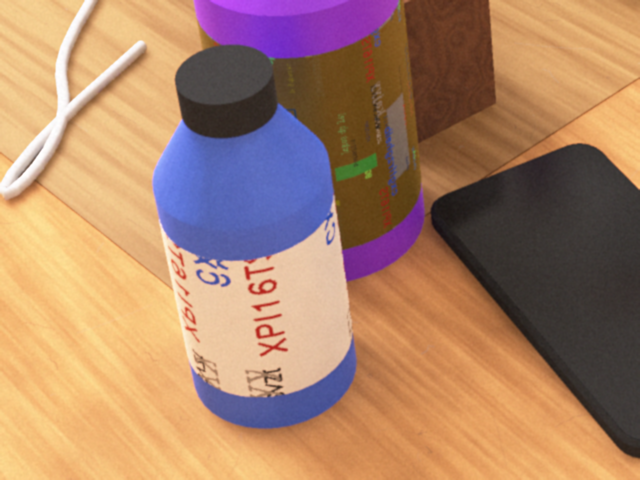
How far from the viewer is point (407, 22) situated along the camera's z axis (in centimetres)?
77.1

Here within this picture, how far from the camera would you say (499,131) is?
2.651 feet

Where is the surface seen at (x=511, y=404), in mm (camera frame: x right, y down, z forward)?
(63, 54, 701)

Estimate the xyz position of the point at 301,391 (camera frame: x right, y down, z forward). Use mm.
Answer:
(-6, 50, 695)

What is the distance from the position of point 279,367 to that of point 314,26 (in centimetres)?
11.0

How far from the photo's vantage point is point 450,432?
695 millimetres

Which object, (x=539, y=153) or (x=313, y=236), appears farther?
(x=539, y=153)

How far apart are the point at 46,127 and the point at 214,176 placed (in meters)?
0.206

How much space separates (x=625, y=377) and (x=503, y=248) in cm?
7.7

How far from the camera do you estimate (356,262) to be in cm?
74.9

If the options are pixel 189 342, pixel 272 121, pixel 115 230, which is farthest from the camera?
pixel 115 230

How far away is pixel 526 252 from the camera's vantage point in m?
0.744

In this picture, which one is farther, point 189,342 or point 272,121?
point 189,342

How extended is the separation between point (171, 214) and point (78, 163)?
17.5 cm

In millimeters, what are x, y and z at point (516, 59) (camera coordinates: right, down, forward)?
(78, -71, 841)

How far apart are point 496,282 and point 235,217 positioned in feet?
0.413

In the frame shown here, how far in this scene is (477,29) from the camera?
31.26 inches

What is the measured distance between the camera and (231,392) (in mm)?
696

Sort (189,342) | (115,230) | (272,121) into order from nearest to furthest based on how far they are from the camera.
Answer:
1. (272,121)
2. (189,342)
3. (115,230)

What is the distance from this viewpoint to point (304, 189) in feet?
2.139

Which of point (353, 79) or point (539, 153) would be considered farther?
point (539, 153)

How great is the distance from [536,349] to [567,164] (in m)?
0.091

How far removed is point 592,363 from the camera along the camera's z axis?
700mm
